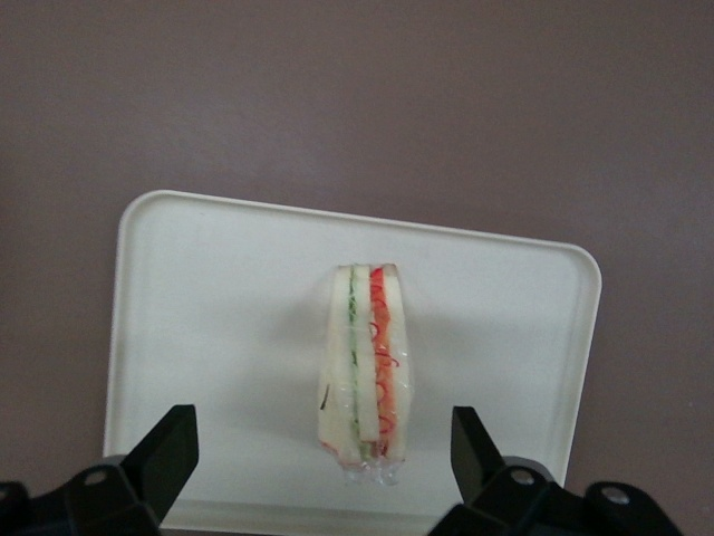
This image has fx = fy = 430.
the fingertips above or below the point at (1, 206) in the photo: below
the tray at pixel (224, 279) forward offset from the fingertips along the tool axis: 18.1 cm
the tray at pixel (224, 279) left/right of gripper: left
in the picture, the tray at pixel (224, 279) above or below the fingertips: above
